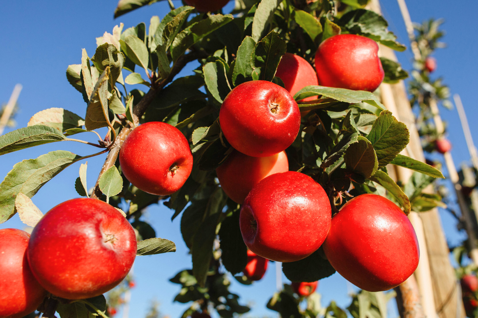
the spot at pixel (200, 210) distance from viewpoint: 0.485 m.
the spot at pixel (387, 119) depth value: 0.308 m.
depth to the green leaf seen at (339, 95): 0.327 m.
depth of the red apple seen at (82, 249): 0.248 m.
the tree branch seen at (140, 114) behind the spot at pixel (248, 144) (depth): 0.067 m.
